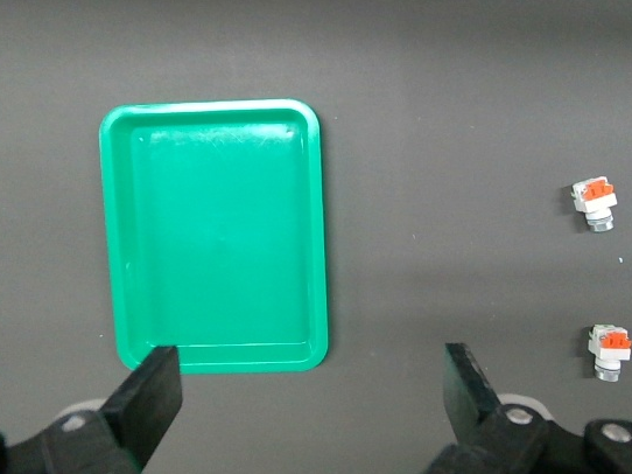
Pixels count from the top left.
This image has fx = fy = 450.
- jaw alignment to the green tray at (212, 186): Left 152 mm / up 48 mm.
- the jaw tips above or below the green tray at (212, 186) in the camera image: Below.
